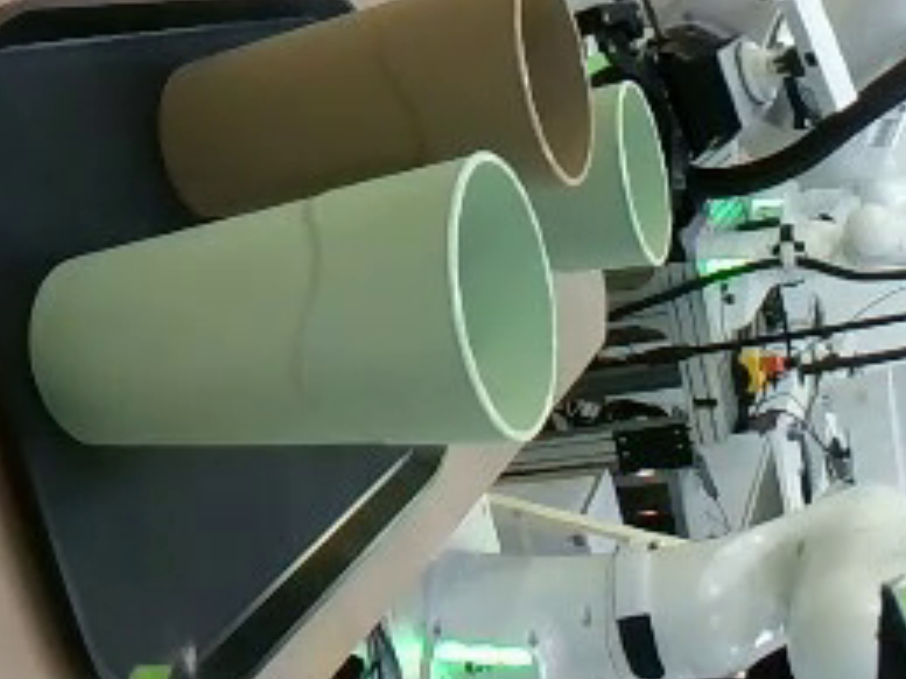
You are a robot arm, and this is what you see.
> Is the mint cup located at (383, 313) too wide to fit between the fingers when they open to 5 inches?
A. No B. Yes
A
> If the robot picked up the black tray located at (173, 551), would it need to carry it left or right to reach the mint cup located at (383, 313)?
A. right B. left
A
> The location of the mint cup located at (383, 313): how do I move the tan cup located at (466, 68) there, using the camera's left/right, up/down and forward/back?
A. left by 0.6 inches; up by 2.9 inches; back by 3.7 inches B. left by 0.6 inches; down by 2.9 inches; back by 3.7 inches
B
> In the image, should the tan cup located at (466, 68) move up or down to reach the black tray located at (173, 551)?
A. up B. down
B
